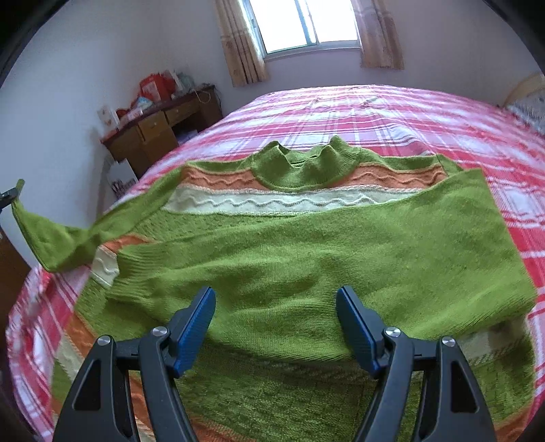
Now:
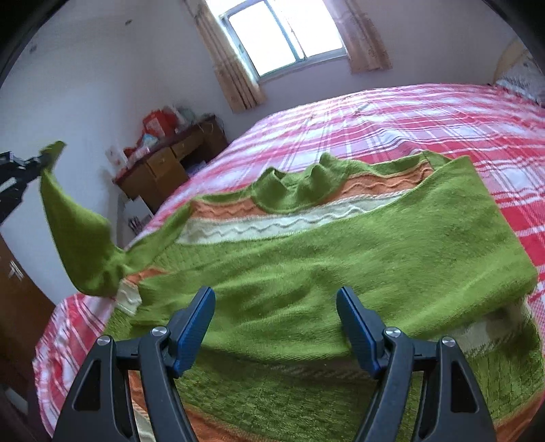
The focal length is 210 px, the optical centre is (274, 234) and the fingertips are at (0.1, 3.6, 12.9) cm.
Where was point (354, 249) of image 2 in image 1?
[366, 241]
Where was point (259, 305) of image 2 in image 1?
[259, 291]
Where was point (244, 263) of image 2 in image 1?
[241, 240]
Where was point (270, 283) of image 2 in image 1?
[274, 266]
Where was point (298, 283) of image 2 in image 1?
[305, 271]
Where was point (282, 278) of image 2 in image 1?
[288, 263]
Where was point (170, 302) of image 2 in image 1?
[152, 277]
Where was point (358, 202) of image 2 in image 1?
[369, 192]
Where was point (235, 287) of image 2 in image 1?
[231, 267]
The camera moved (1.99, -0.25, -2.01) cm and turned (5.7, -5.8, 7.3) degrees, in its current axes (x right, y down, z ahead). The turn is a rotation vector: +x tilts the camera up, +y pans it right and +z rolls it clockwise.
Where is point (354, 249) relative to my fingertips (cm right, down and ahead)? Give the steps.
Same point in image 1: (366, 241)
Lens distortion: small
Corrected for the turn = (366, 241) rotated by (-5.7, 5.8, -7.3) degrees = (395, 249)
Parallax in x = 395 − 354 = 41 px
Pixels from centre = 395 − 274 = 121 px
Depth = (focal length × move right − pixels from centre × move ahead) ÷ parallax = (210 × 1.99 − 121 × (-2.01)) ÷ 41 = (417.9 − (-243.21)) ÷ 41 = 661.11 ÷ 41 = 16.1 cm
Right of the camera ≈ 6.4 cm
Down from the camera ≈ 1.2 cm
From the fingertips = (right, down, depth) − fingertips = (6.4, 1.2, 16.1) − (0.1, 3.6, 12.9) = (6.3, -2.4, 3.2) cm
Between the fingers? no
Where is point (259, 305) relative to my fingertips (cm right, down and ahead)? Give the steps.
Same point in image 1: (259, 291)
Lens distortion: small
Corrected for the turn = (259, 291) rotated by (-5.7, 5.8, -7.3) degrees = (289, 314)
Parallax in x = 289 − 259 = 30 px
Pixels from centre = 289 − 274 = 15 px
Depth = (focal length × move right − pixels from centre × move ahead) ÷ parallax = (210 × 1.99 − 15 × (-2.01)) ÷ 30 = (417.9 − (-30.15)) ÷ 30 = 448.05 ÷ 30 = 14.9 cm
Right of the camera ≈ -1.1 cm
Down from the camera ≈ 5.3 cm
From the fingertips = (right, down, depth) − fingertips = (-1.1, 5.3, 14.9) − (0.1, 3.6, 12.9) = (-1.2, 1.7, 2.0) cm
Between the fingers? no
